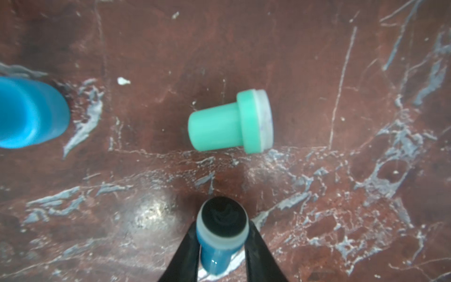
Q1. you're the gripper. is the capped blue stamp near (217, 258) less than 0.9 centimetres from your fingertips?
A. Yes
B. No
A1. B.

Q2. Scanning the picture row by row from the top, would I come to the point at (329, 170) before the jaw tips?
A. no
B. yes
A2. B.

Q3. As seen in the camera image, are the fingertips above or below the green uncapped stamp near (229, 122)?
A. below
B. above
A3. A.

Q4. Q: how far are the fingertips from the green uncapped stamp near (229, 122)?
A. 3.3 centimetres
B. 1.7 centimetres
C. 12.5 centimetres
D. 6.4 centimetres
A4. D.

